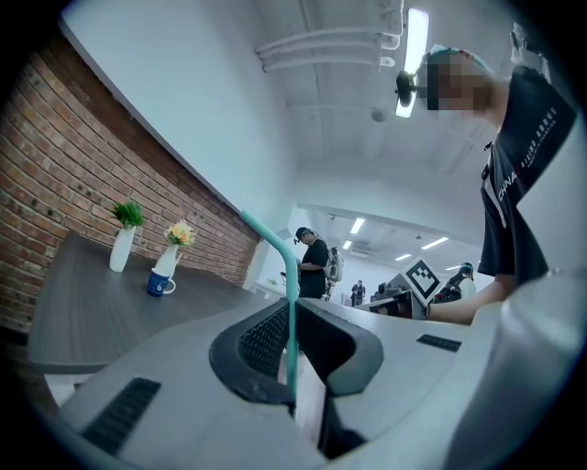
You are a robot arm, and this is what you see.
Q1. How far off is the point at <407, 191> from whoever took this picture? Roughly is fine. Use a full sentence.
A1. The distance between the camera and the point at <407, 191> comes out to 178cm.

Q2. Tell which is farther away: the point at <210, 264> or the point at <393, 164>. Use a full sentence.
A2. For the point at <210, 264> versus the point at <393, 164>, the deeper object is the point at <393, 164>.

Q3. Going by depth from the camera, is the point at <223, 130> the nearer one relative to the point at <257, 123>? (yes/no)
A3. yes

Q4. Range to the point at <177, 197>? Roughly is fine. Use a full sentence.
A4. From where the picture was taken, the point at <177, 197> is about 81cm away.

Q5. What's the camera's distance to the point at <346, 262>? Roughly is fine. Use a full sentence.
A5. Looking through the camera, the point at <346, 262> is about 569cm away.

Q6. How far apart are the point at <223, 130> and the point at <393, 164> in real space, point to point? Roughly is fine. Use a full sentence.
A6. The distance separating the point at <223, 130> and the point at <393, 164> is roughly 264cm.

